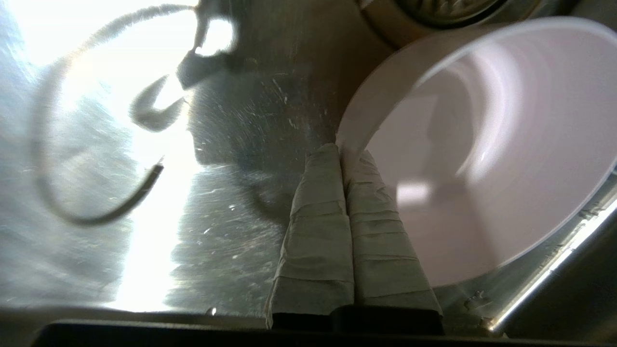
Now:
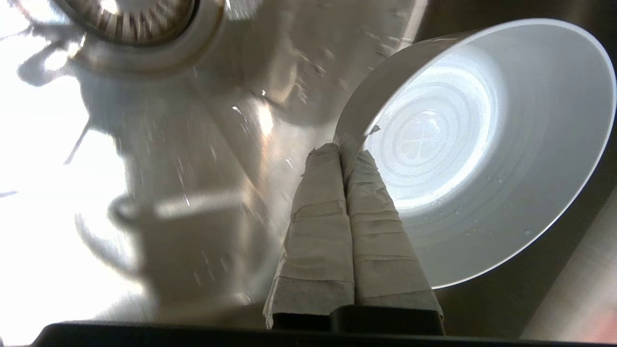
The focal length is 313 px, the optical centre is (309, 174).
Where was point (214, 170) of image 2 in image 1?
[468, 188]
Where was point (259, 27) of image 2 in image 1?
out of view
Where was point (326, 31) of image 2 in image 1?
out of view
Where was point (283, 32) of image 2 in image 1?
out of view
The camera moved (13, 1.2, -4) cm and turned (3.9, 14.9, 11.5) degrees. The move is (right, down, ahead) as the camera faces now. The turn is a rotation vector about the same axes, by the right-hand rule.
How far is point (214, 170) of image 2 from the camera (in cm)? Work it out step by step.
In image 1: (468, 188)
Lens distortion: small
Corrected for the turn = (468, 188) rotated by (-3.9, -14.9, -11.5) degrees = (378, 186)
Shift in x = 378 - 214 = 164 px
Pixels from centre = 378 - 309 = 69 px
Depth = (focal length × move right - pixels from centre × move ahead) / shift = (313 × 13 - 69 × (-4)) / 164 = (4069 - (-276)) / 164 = 4345 / 164 = 26.5 cm
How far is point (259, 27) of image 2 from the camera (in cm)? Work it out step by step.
In image 1: out of view, so can't triangulate
Estimated depth ≈ 23.2 cm
